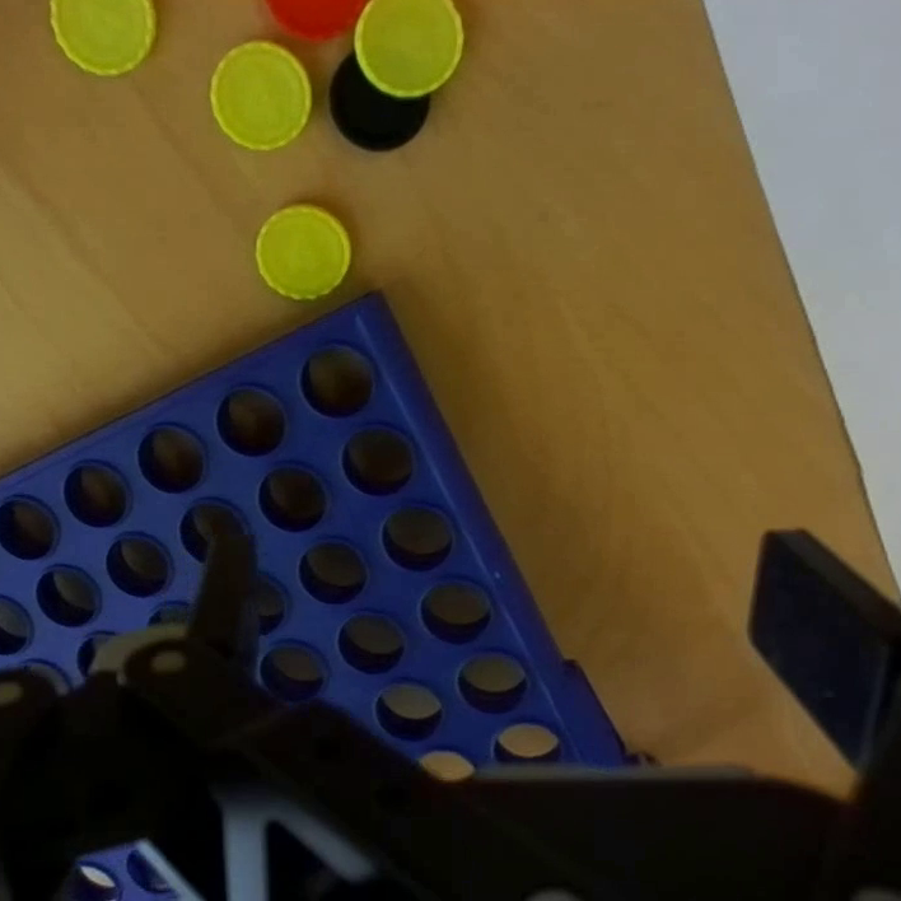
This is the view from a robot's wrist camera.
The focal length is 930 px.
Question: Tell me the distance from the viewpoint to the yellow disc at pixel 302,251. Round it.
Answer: 0.31 m

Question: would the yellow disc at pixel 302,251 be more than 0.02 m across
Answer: yes

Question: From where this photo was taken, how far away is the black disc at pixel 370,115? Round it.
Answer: 0.29 m

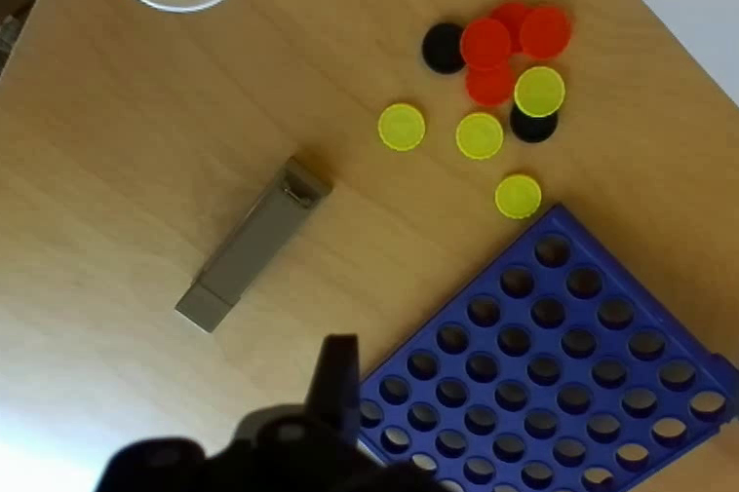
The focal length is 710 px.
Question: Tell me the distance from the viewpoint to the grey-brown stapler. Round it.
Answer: 0.51 m

